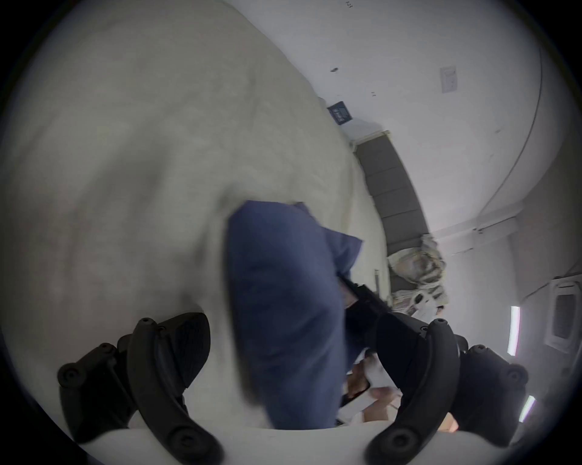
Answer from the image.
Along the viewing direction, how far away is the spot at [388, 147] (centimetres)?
It's about 97.3 cm away.

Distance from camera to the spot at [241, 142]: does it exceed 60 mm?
Yes.

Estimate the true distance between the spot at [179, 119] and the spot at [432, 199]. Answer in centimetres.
280.7 cm

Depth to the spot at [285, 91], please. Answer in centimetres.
27.3 cm.

